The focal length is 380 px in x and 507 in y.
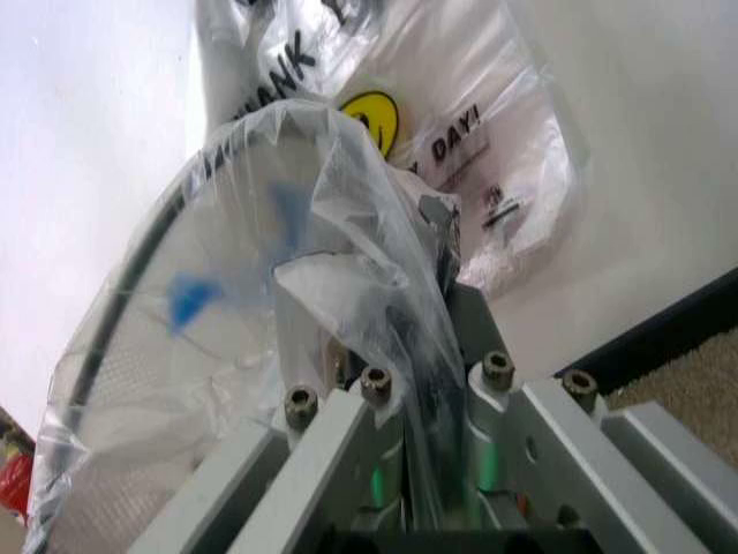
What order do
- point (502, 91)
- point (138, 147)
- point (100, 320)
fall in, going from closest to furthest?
point (100, 320)
point (502, 91)
point (138, 147)

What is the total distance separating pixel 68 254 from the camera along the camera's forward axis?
545 millimetres

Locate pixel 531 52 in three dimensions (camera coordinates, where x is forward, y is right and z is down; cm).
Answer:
(30.3, 13.5, -13.8)

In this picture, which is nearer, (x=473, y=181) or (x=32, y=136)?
(x=473, y=181)

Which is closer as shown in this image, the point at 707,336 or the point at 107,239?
the point at 707,336

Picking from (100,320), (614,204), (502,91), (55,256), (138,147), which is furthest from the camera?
(55,256)

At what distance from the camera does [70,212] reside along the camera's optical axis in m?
0.518

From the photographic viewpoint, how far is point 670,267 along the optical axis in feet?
1.342

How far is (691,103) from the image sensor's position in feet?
1.171

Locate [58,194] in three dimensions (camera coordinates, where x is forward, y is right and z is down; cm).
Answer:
(51.3, -42.5, -8.8)

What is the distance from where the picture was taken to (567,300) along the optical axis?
1.452 ft

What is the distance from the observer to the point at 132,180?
1.594 ft

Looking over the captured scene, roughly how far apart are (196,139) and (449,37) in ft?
0.797

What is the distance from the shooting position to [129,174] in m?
0.484

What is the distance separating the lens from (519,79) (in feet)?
1.024

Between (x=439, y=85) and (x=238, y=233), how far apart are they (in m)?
0.220

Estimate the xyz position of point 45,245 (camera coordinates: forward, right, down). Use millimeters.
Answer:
(545, -470, -38)

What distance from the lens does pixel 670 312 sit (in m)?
0.422

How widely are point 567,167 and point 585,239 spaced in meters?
0.137

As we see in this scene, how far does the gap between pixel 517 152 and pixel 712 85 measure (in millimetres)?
197

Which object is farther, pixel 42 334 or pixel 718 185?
pixel 42 334

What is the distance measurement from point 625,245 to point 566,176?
0.160 meters

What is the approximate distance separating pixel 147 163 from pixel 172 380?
355mm
